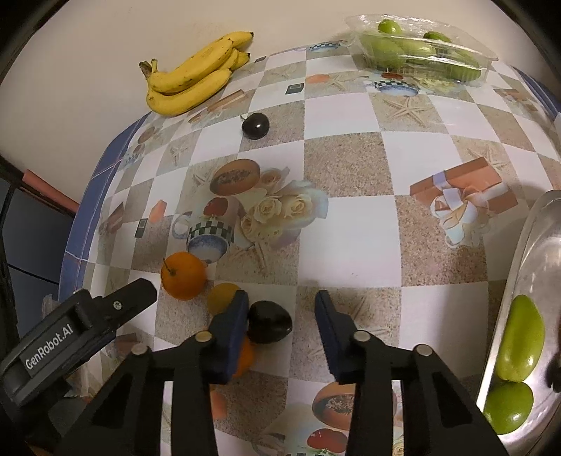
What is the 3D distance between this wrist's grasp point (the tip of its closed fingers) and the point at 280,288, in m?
0.01

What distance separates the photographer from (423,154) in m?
0.13

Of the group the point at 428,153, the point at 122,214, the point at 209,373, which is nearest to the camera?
the point at 209,373

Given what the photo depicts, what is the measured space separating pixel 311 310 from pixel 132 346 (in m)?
0.20

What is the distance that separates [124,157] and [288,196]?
0.39 meters

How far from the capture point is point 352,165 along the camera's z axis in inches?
5.82

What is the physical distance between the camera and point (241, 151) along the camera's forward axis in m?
0.20

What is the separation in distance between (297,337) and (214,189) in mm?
146

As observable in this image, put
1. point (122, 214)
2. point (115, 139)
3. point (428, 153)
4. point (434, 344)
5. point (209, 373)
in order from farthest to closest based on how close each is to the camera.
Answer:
point (115, 139) → point (122, 214) → point (428, 153) → point (434, 344) → point (209, 373)

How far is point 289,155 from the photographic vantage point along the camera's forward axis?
172 millimetres

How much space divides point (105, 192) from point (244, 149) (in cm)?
34.0

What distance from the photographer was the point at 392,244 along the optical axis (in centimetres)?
12.1

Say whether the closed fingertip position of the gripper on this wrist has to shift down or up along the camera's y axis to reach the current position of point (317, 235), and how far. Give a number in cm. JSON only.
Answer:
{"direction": "up", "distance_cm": 4.0}

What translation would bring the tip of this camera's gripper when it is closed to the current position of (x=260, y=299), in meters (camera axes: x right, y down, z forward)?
(-0.014, 0.003, 0.013)

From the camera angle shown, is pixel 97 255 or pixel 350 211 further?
pixel 97 255

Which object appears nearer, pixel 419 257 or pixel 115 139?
pixel 419 257

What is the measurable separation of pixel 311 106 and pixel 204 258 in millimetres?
176

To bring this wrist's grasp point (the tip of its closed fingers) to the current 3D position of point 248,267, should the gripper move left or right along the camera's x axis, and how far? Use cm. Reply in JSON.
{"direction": "left", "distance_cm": 2.3}

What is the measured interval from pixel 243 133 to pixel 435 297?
222 millimetres

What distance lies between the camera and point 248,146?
0.19 metres

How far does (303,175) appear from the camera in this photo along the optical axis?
16.0 cm

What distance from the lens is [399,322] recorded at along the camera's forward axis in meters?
0.11

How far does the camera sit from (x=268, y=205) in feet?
0.53

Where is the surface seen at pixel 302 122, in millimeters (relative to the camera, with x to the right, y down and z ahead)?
(22, -111, 179)

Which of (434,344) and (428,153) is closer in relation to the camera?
(434,344)

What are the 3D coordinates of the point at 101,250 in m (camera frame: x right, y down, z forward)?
(-0.280, 0.015, 0.253)

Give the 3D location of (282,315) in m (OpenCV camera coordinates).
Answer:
(0.002, 0.042, 0.117)
